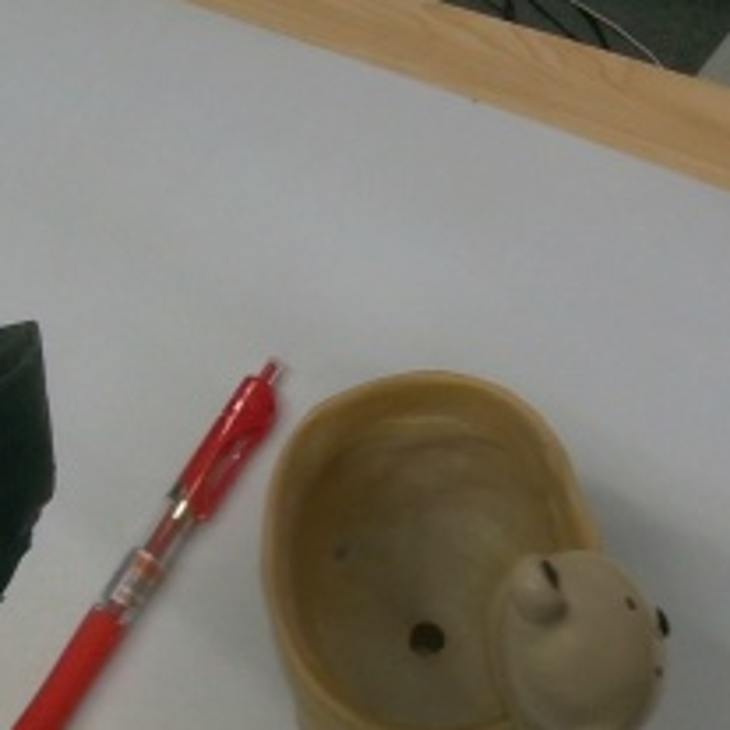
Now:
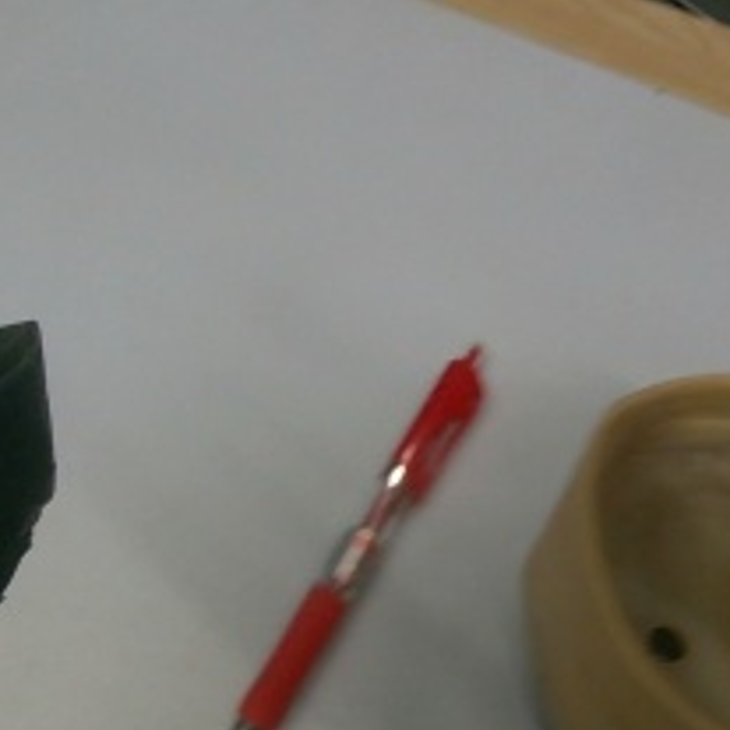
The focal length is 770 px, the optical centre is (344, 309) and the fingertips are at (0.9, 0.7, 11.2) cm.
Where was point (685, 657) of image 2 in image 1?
[445, 649]
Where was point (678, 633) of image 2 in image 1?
[439, 626]
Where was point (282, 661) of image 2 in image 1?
[57, 687]
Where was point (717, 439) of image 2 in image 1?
[437, 434]
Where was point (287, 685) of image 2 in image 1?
[60, 713]
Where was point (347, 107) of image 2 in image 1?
[176, 137]
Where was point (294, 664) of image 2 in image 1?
[63, 690]
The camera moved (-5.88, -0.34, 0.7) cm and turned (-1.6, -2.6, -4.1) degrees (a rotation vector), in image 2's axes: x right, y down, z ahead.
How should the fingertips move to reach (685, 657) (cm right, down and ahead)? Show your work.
Match in image 1: (445, 649)
Lens distortion: small
Corrected for the turn = (445, 649) rotated by (1.6, 2.6, 4.1) degrees = (456, 633)
Parallax in x = 456 − 685 = -229 px
Pixels from centre = 456 − 344 = 112 px
Depth = (focal length × move right − pixels from centre × move ahead) / parallax = (770 × (-5.88) − 112 × 0.7) / (-229) = (-4527.6 − 78.4) / (-229) = -4606 / (-229) = 20.1 cm
Right of the camera ≈ 9.0 cm
Down from the camera ≈ 9.2 cm
From the fingertips = (right, down, depth) − fingertips = (9.0, 9.2, 20.1) − (0.9, 0.7, 11.2) = (8.1, 8.5, 8.9) cm
Between the fingers? no
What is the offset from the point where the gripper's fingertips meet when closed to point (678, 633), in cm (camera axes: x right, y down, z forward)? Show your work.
Match in image 1: (439, 626)
Lens distortion: small
Corrected for the turn = (439, 626) rotated by (1.6, 2.6, 4.1) degrees = (451, 610)
Parallax in x = 451 − 678 = -227 px
Pixels from centre = 451 − 344 = 107 px
Depth = (focal length × move right − pixels from centre × move ahead) / parallax = (770 × (-5.88) − 107 × 0.7) / (-227) = (-4527.6 − 74.9) / (-227) = -4602.5 / (-227) = 20.3 cm
Right of the camera = (x − centre x) × depth / focal length = (678 − 344) × 20.3 / 770 = 8.8 cm
Down from the camera = (y − centre y) × depth / focal length = (633 − 309) × 20.3 / 770 = 8.5 cm
From the fingertips = (right, down, depth) − fingertips = (8.8, 8.5, 20.3) − (0.9, 0.7, 11.2) = (7.9, 7.8, 9.1) cm
Between the fingers? no
